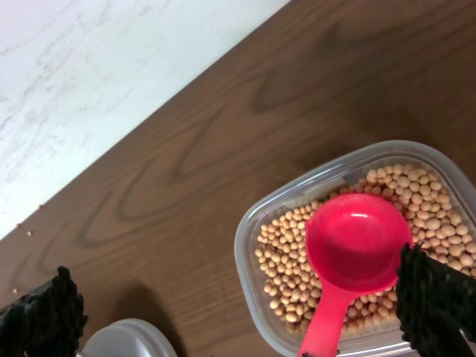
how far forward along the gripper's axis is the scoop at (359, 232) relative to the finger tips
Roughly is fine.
Around 11 cm
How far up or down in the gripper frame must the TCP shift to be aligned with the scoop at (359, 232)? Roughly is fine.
5 cm down
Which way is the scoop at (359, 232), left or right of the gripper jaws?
Right
